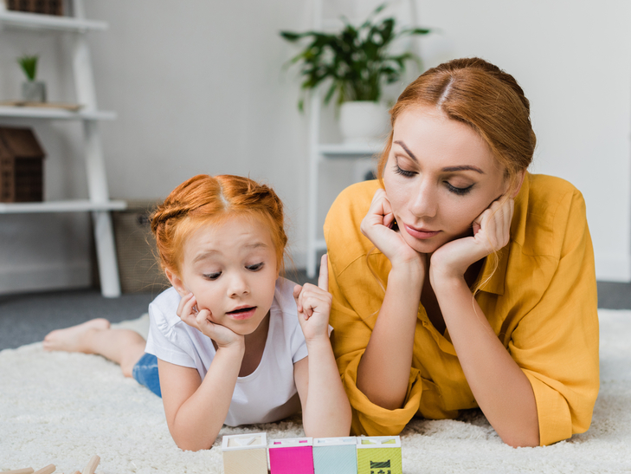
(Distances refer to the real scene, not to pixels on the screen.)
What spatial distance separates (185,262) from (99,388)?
533 millimetres

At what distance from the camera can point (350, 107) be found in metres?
3.26

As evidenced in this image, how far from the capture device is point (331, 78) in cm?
355

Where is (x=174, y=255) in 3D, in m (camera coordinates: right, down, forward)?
(-0.19, 0.02, 0.98)

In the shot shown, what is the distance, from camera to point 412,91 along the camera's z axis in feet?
3.08

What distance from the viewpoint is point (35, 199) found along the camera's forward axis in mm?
2487

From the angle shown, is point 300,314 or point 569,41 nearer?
point 300,314

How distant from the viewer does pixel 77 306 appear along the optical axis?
2.40m

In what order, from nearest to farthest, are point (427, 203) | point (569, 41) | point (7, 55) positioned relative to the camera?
point (427, 203) → point (7, 55) → point (569, 41)

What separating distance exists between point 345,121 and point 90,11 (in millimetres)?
1190

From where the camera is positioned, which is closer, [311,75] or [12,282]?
[12,282]

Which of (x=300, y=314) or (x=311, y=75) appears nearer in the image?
(x=300, y=314)

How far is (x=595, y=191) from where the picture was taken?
318 centimetres

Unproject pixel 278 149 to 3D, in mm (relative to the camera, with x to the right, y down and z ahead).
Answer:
(-185, -431, 3577)

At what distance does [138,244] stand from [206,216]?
192cm

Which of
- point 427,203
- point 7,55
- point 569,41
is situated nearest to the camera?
point 427,203

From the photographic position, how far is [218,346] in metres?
0.99

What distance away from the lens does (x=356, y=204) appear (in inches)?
43.6

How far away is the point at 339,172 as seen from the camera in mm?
3815

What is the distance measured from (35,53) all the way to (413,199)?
229 cm

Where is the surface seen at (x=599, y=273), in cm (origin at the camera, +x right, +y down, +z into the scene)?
(123, 16, 322)

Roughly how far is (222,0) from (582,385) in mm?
2754

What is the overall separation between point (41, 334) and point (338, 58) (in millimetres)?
1912
